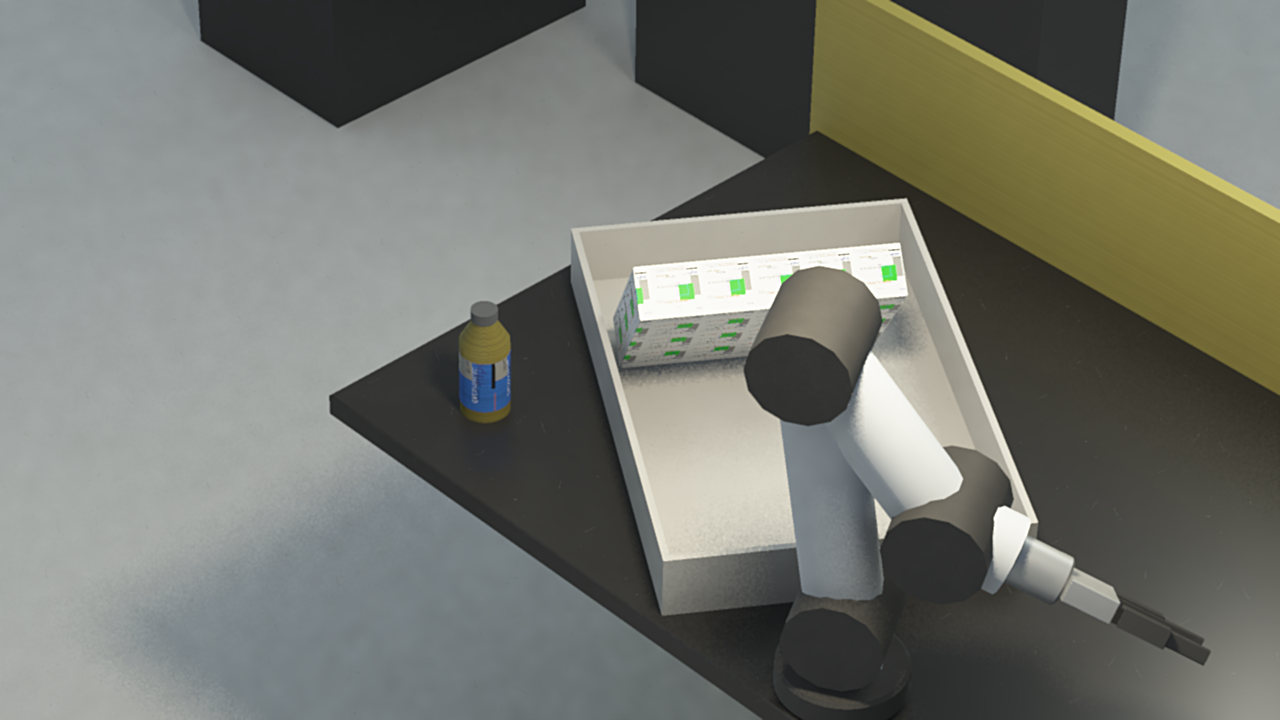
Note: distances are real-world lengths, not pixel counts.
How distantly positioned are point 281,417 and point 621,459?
1.29m

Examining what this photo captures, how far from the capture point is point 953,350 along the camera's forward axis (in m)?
4.14

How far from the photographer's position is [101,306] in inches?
214.22

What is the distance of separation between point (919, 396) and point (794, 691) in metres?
0.55

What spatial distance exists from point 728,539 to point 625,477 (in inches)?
5.87

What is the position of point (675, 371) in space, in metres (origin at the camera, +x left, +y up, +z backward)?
(-0.040, -0.013, -4.180)

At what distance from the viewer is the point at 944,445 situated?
4.08 metres

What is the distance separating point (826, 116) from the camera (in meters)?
4.55

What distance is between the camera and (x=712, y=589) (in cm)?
384.3

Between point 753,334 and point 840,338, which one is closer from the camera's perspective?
point 840,338

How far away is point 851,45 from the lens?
446.2cm

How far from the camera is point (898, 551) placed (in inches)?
140.15

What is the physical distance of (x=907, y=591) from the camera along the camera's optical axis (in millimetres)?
3586

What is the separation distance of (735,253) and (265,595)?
3.177ft

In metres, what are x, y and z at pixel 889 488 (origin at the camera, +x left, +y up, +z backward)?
(-0.240, -0.124, -3.542)

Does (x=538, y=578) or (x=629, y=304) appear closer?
(x=629, y=304)

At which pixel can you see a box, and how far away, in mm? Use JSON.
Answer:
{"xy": [731, 301], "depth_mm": 4011}

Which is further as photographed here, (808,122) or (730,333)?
(808,122)
